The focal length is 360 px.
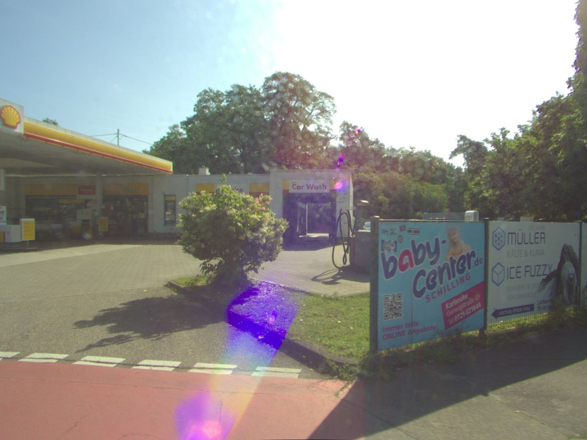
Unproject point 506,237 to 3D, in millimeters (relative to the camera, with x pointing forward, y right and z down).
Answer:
(4995, 3012, 235)

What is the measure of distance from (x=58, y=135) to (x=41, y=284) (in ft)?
32.1

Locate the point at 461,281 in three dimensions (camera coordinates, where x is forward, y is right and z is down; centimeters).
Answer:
(458, 217, 77)

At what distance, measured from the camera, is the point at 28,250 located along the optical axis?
17243 millimetres

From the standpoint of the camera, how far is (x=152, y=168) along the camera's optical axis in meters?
24.6

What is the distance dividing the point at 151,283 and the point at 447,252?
8.17 meters

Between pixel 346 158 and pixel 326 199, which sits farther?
pixel 346 158

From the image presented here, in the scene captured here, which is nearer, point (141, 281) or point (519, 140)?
point (141, 281)

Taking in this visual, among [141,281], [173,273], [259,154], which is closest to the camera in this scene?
[141,281]

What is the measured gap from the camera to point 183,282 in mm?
9232

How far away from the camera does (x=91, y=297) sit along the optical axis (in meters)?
8.08

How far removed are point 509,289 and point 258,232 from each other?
4.67 meters

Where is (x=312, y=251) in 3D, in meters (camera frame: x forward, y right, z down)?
(17.66, 0.91, 1.48)

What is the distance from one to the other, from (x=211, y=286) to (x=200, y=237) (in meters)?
1.51

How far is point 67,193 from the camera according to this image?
28.6m

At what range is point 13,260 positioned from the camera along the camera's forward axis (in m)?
14.2

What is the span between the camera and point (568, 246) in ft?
18.8

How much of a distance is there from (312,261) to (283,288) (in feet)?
19.2

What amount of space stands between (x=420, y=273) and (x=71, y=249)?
18.9 meters

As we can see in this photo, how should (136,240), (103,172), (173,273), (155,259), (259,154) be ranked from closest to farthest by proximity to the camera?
(173,273) → (155,259) → (136,240) → (103,172) → (259,154)

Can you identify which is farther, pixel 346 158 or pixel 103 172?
pixel 346 158

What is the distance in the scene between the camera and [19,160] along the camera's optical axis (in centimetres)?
2495

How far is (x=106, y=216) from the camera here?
26761 mm
